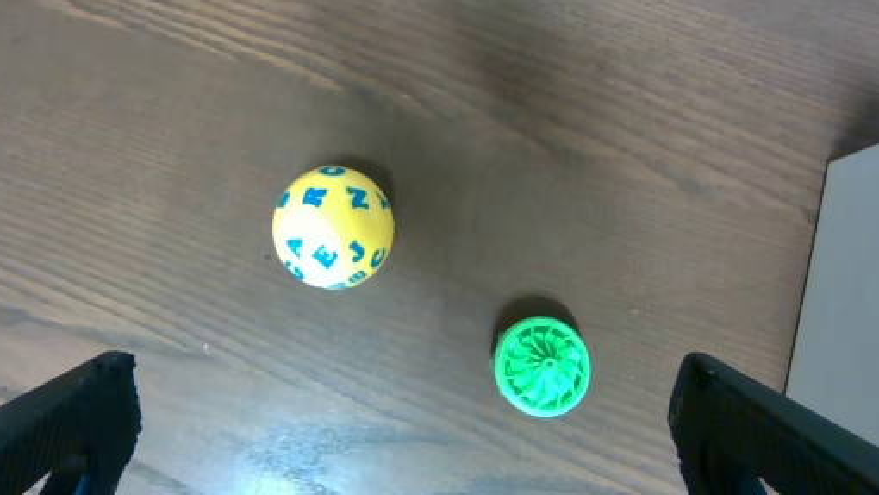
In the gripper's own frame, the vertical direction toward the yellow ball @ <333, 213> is down.
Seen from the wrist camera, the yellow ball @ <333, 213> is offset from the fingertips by 1.2 inches left.
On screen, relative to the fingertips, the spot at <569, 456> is lower.
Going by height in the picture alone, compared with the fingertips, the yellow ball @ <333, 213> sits higher.
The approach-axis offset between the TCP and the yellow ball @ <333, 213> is 6.9 inches.
